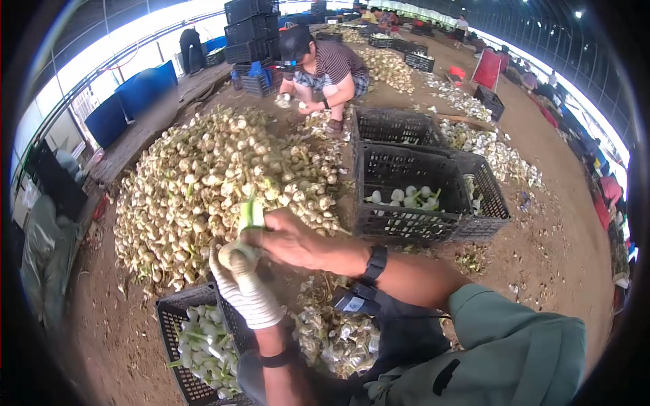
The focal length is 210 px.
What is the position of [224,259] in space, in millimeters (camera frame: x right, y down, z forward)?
(-140, 87, 249)

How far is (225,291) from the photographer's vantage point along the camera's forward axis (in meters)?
0.24

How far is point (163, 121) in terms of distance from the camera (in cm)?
151.1

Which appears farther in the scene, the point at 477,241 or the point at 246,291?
the point at 477,241

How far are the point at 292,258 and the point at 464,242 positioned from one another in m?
1.00

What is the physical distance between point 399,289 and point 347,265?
3.81 inches

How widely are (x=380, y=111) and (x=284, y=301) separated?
3.591 feet

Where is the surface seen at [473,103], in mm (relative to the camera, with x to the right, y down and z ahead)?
(1640, -1036, 1737)

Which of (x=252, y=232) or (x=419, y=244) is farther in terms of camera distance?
(x=419, y=244)

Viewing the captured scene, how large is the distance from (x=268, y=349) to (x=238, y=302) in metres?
0.08

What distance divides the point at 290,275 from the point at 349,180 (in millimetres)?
577

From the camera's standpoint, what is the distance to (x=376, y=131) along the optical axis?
1.20 meters

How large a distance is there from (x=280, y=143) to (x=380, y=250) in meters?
1.17

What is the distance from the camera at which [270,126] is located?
1.48 meters

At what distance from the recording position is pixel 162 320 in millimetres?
453

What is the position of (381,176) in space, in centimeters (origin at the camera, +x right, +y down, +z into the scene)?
(27.8, -10.1, 103.9)

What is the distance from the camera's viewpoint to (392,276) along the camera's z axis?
27.6cm

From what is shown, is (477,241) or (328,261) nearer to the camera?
(328,261)

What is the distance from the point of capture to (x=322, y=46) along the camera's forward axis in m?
0.99

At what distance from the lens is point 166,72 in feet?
6.65

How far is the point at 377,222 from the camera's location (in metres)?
0.85
